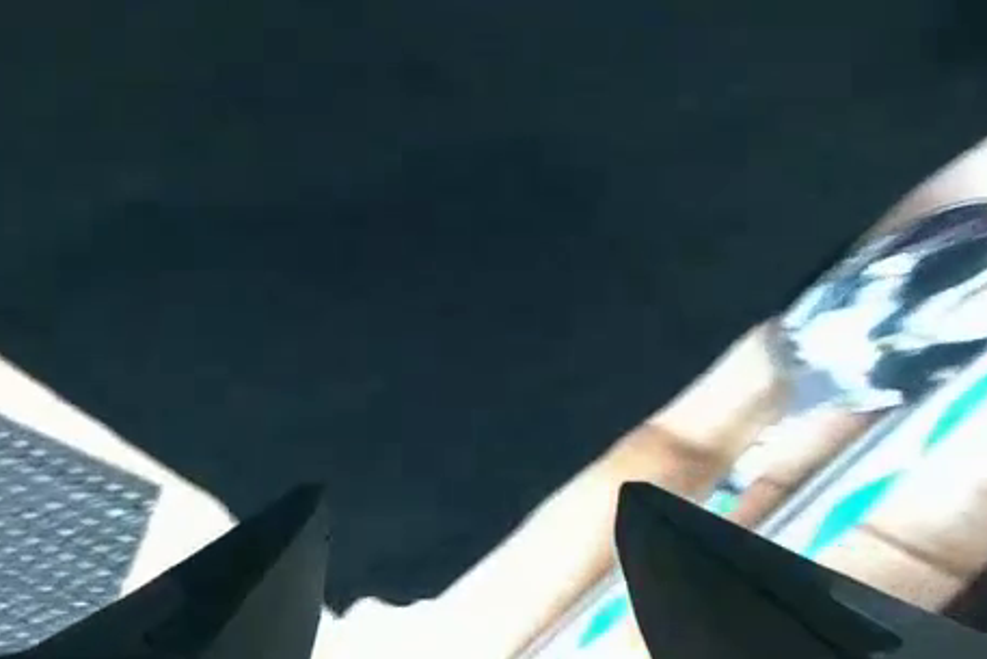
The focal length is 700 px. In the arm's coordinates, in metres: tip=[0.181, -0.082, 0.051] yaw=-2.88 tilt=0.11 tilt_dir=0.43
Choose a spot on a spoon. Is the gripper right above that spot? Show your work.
Spoon: pixel (921, 318)
Where the gripper would land: (478, 370)
Error right in the image ≈ 0.093 m
Error up in the image ≈ 0.018 m
Image right, in the arm's axes = (cos(yaw), sin(yaw)) = (cos(-2.88), sin(-2.88)) = (-0.966, -0.259)
Image up, in the arm's axes = (-sin(yaw), cos(yaw)) = (0.259, -0.966)
Move = error right · image right + error up · image up = 0.093 · (-0.966, -0.259) + 0.018 · (0.259, -0.966) = (-0.085, -0.041) m
Goal = tip + move = (0.181, -0.082) + (-0.085, -0.041) = (0.096, -0.123) m
Length of the move = √((-0.085)² + (-0.041)²) = 0.094 m
Lined up (within 0.02 m)? 0.094 ≥ 0.02, so no
